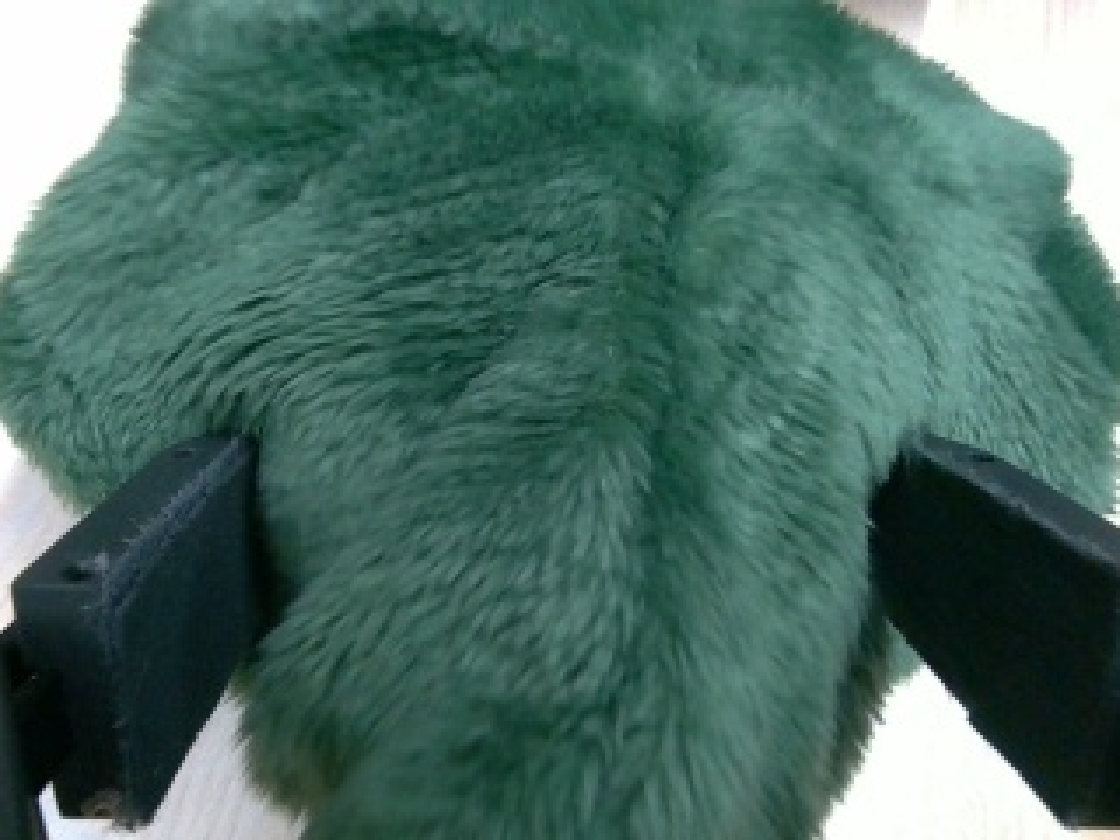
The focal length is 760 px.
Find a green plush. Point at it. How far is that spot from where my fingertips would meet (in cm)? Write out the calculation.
Where the fingertips would meet: pixel (565, 470), depth: about 11.4 cm
Green plush: pixel (579, 260), depth: about 7.7 cm
Ahead = object depth - fingertip depth = 7.7 - 11.4 = -3.7 cm
Right of the fingertips: about -0.2 cm
Down from the fingertips: about -2.4 cm
Straight-line distance = sqrt(ahead^2 + right^2 + down^2) = sqrt((-3.7)^2 + (-0.2)^2 + (-2.4)^2) = 4.4 cm
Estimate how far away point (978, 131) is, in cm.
9.9
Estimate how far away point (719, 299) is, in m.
0.08
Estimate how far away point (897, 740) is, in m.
0.13
